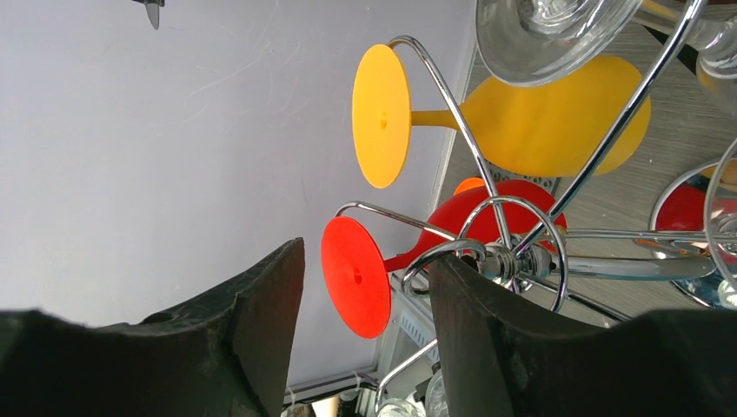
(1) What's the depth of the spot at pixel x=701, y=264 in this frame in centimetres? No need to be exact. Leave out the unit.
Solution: 17
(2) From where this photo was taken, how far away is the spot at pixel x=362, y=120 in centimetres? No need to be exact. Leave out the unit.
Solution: 22
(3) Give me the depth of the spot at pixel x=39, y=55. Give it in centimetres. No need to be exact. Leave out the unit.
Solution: 40
